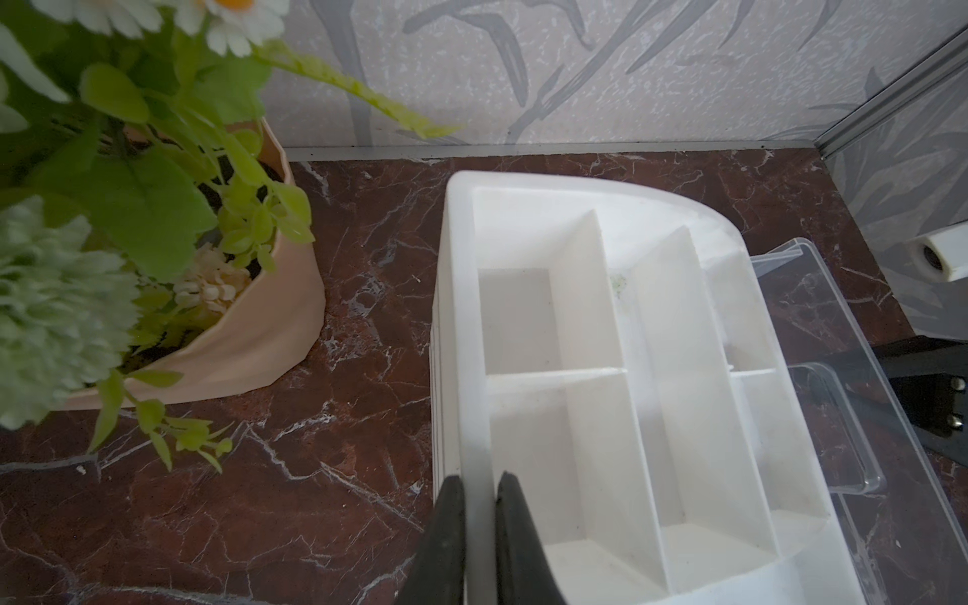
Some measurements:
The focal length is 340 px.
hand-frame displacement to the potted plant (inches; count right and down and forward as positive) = (-5.7, -0.7, +3.0)
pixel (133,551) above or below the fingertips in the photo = below
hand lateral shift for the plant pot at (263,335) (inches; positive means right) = -5.5
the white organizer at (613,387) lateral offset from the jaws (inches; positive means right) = +2.1
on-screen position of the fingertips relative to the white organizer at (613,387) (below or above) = below
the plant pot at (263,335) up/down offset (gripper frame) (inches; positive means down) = +1.1
